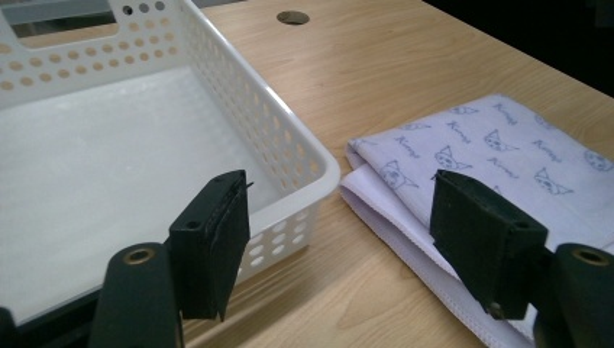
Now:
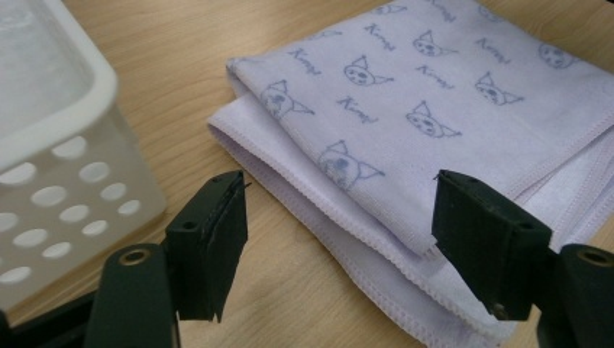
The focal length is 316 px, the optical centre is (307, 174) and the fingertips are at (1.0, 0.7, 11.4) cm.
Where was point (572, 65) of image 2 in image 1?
[612, 170]
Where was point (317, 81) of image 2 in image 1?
[418, 163]
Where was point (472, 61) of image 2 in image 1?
[531, 158]
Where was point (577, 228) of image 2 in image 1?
out of view
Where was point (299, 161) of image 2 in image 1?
[409, 220]
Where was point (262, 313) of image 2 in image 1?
[375, 330]
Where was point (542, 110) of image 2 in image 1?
[588, 202]
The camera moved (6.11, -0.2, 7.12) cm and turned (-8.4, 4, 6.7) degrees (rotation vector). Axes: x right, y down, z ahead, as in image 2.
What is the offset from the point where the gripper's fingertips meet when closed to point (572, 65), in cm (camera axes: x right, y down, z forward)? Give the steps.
Match in image 1: (612, 170)
Lens distortion: small
Without the rotation = (612, 170) rotated by (8.4, -4, -6.7) degrees = (573, 92)
Parallax in y = 92 − 65 = 27 px
Pixels from centre = 92 − 174 = -82 px
Depth = (focal length × move down − pixels from centre × move ahead) ÷ parallax = (316 × (-0.2) − (-82) × 7.12) ÷ 27 = (-63.2 − (-583.84)) ÷ 27 = 520.64 ÷ 27 = 19.3 cm
Right of the camera ≈ 16.4 cm
Down from the camera ≈ -6.7 cm
From the fingertips = (right, down, depth) − fingertips = (16.4, -6.7, 19.3) − (1.0, 0.7, 11.4) = (15.4, -7.4, 7.9) cm
Is that point where the fingertips would close? no
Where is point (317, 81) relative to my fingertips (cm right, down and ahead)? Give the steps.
Match in image 1: (418, 163)
Lens distortion: small
Without the rotation = (418, 163) rotated by (8.4, -4, -6.7) degrees = (391, 105)
Parallax in x = 391 − 317 = 74 px
Pixels from centre = 391 − 307 = 84 px
Depth = (focal length × move right − pixels from centre × move ahead) ÷ parallax = (316 × 6.11 − 84 × 7.12) ÷ 74 = (1930.76 − 598.08) ÷ 74 = 1332.68 ÷ 74 = 18.0 cm
Right of the camera = (x − centre x) × depth ÷ focal length = (317 − 307) × 18.0 ÷ 316 = 0.6 cm
Down from the camera = (y − centre y) × depth ÷ focal length = (81 − 174) × 18.0 ÷ 316 = -5.3 cm
From the fingertips = (right, down, depth) − fingertips = (0.6, -5.3, 18.0) − (1.0, 0.7, 11.4) = (-0.4, -6.0, 6.6) cm
Is that point where the fingertips would close? no
